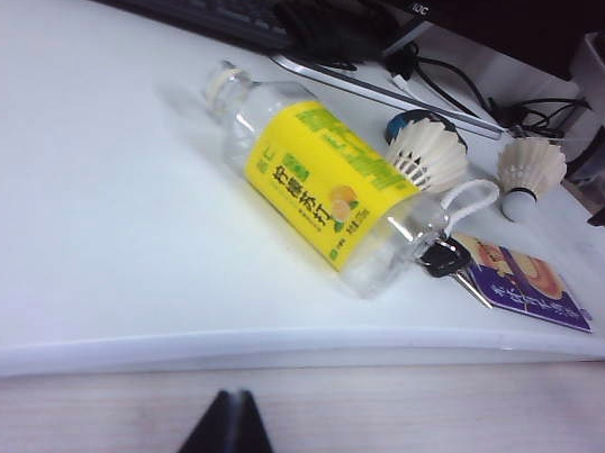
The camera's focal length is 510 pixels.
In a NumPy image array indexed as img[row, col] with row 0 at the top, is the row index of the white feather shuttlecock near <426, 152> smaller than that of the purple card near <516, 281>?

Yes

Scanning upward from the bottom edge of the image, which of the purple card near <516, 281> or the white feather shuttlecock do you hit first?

The purple card

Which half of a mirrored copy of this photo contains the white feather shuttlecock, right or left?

Left

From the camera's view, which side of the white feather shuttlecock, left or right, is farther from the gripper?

Right

